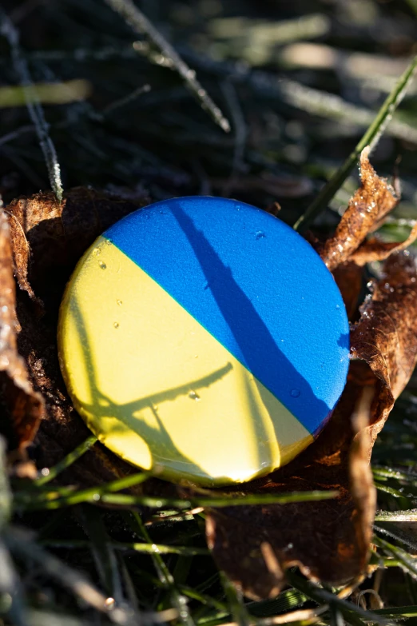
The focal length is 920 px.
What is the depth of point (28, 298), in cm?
12.8
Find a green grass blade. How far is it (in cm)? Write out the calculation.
Location: (156, 501)
Opposite edges: (14, 499), (338, 494)
Size in pixels = sqrt((338 - 14)**2 + (499 - 494)**2) = 324 px
Real size ~ 3.7 cm
Depth = focal length * real size / size in pixels = 920 * 3.7 / 324 = 10.5 cm
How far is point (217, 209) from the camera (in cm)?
13.1
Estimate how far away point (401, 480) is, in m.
0.135
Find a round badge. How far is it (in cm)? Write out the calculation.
Location: (204, 340)
Opposite edges: (82, 259), (324, 422)
Size in pixels = sqrt((324 - 82)**2 + (422 - 259)**2) = 292 px
Real size ~ 3.9 cm
Depth = focal length * real size / size in pixels = 920 * 3.9 / 292 = 12.3 cm
